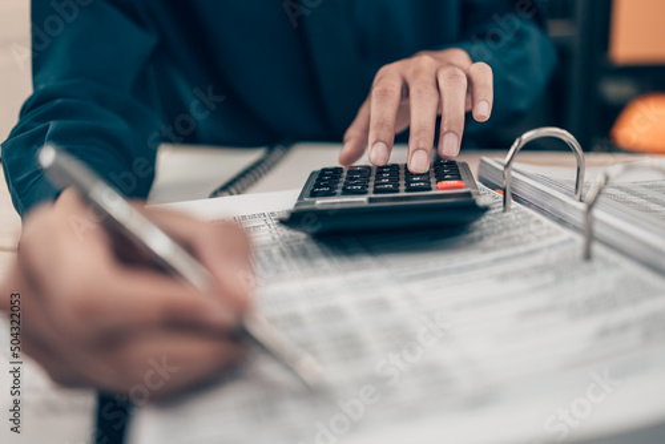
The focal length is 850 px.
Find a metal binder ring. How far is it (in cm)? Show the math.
Pixel: (531, 138)
Opposite edges: (503, 176), (579, 144)
Size in pixels = sqrt((579 - 503)**2 + (176 - 144)**2) = 82 px
True size ~ 5.9 cm
Distance = focal length * true size / size in pixels = 850 * 5.9 / 82 = 61.2 cm
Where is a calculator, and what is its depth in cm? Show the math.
Pixel: (387, 200)
Opposite edges: (281, 221), (478, 192)
Size in pixels = sqrt((478 - 281)**2 + (221 - 192)**2) = 199 px
True size ~ 13.5 cm
Distance = focal length * true size / size in pixels = 850 * 13.5 / 199 = 57.7 cm
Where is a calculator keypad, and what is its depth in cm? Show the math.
Pixel: (386, 180)
Opposite edges: (314, 184), (460, 176)
Size in pixels = sqrt((460 - 314)**2 + (184 - 176)**2) = 146 px
True size ~ 11.1 cm
Distance = focal length * true size / size in pixels = 850 * 11.1 / 146 = 64.6 cm
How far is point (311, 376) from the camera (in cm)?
41.7
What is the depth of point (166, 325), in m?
0.42
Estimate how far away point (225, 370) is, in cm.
42.7
